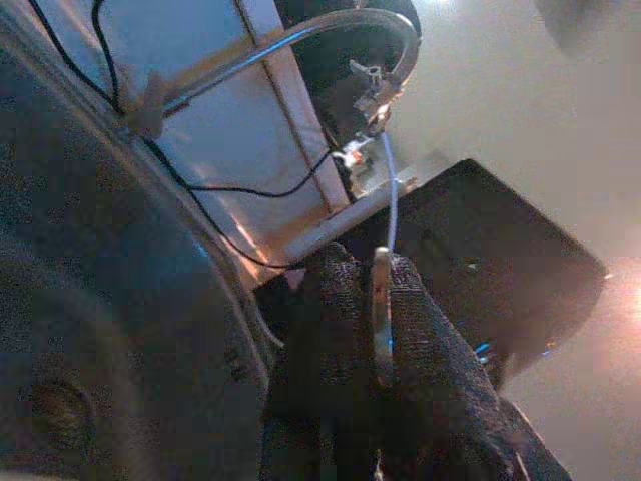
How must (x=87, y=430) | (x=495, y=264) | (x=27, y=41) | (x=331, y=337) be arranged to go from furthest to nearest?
(x=495, y=264) > (x=87, y=430) > (x=27, y=41) > (x=331, y=337)

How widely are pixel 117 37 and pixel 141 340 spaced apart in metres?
0.372

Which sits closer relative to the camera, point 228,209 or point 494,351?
point 494,351

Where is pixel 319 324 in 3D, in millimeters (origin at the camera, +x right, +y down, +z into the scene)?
(-1, 14, 68)

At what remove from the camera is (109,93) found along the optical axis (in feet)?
1.549

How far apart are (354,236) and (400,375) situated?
588 mm

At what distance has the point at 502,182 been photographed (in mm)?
677

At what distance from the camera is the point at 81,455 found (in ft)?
1.431

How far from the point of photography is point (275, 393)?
6.4 centimetres

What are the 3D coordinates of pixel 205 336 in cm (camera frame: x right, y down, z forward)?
(-15.8, 12.7, 54.6)

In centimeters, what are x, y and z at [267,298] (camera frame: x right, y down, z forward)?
(-8.7, 8.9, 64.1)

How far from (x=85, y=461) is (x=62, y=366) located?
0.106 m

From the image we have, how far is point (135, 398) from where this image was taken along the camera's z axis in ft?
1.666

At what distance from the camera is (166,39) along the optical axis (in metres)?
0.469

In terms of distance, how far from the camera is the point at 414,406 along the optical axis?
0.059 metres

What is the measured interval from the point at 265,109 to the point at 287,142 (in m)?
0.073

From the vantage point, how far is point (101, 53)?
0.446 m

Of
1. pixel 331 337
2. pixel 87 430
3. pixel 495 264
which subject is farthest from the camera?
pixel 495 264

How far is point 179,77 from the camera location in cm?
49.1

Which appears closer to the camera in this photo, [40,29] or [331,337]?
[331,337]

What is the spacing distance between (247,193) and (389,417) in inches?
25.69

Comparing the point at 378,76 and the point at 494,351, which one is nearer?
the point at 378,76

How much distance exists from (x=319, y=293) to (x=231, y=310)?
1.682ft
